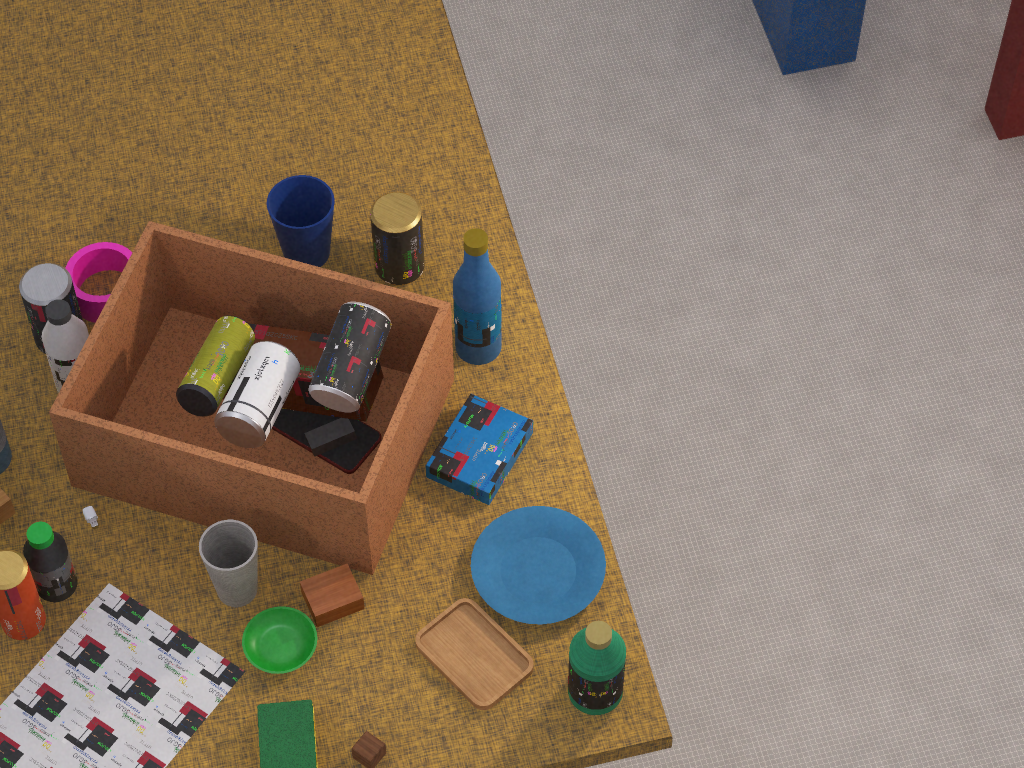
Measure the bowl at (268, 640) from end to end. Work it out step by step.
True size ≈ 8.8 cm
Edge pixels: (242, 640), (316, 640)
Apparent size = 316 - 242 = 74 px
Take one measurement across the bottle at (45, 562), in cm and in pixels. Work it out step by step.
True size ≈ 4.8 cm
Edge pixels: (29, 568), (69, 554)
Apparent size = √((69 - 29)² + (568 - 554)²) = 42 px
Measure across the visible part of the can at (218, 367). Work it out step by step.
True size ≈ 5.1 cm
Edge pixels: (197, 355), (234, 376)
Apparent size = √((234 - 197)² + (376 - 355)²) = 43 px
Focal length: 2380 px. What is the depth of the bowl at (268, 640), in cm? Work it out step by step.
Distance = focal length · true size / apparent size = 2380 · 8.8 / 74 = 283.0 cm
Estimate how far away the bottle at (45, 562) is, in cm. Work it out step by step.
Distance = focal length · true size / apparent size = 2380 · 4.8 / 42 = 272.0 cm
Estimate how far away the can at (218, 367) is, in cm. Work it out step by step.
Distance = focal length · true size / apparent size = 2380 · 5.1 / 43 = 282.3 cm
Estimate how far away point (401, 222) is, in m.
3.039
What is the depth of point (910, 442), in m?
4.117
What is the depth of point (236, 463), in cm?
278.5
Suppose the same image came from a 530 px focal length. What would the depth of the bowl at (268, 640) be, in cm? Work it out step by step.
Distance = focal length · true size / apparent size = 530 · 8.8 / 74 = 63.0 cm
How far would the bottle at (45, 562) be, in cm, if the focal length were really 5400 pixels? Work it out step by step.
Distance = focal length · true size / apparent size = 5400 · 4.8 / 42 = 617.1 cm
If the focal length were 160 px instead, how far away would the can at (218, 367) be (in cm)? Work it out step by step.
Distance = focal length · true size / apparent size = 160 · 5.1 / 43 = 19.0 cm
